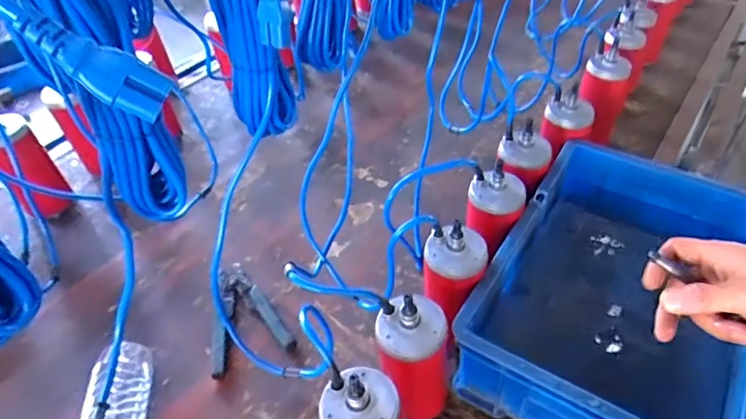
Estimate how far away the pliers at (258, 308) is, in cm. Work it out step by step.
Opposite edges: (223, 271), (222, 378)
True size parallel to the image plane ≈ 15.7 cm
Size in pixels = √((223 − 222)² + (378 − 271)²) = 107 px
Focal length ≈ 510 px
Depth = focal length × true size ÷ size in pixels = 510 × 15.7 ÷ 107 = 74.8 cm
